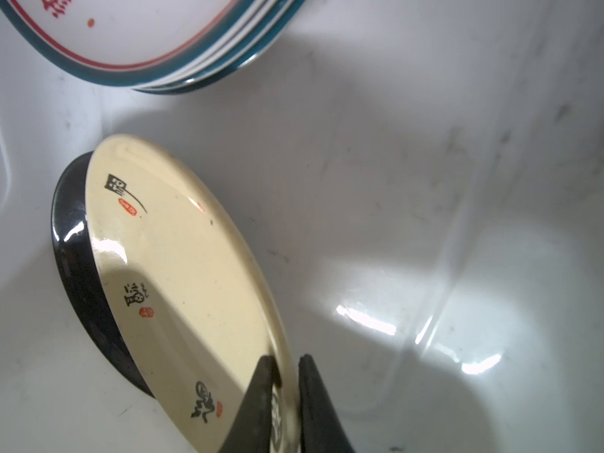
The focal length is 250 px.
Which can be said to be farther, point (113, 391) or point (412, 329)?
point (113, 391)

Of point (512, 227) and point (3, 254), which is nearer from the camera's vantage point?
point (512, 227)

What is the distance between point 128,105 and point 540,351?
0.697ft

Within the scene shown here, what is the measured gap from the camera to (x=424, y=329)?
0.381 feet

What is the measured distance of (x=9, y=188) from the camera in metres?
0.142

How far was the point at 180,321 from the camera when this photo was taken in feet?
0.492

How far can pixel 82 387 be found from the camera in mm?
169

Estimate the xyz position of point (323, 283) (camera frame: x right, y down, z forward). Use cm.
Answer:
(1.0, 2.6, 12.7)

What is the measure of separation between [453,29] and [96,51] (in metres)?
0.133

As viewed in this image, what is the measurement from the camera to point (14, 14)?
0.099m

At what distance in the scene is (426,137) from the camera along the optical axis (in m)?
0.093

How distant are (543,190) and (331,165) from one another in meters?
0.070

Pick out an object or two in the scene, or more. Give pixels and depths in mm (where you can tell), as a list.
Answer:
- pale yellow plate (179, 275): 138 mm
- black plate (77, 266): 156 mm
- orange sunburst (57, 7)

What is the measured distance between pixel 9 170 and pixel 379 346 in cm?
22.8

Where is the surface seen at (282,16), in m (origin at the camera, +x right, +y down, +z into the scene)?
(-0.007, -0.062, 0.079)

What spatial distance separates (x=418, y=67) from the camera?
88 mm

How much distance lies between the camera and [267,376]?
3.18 inches
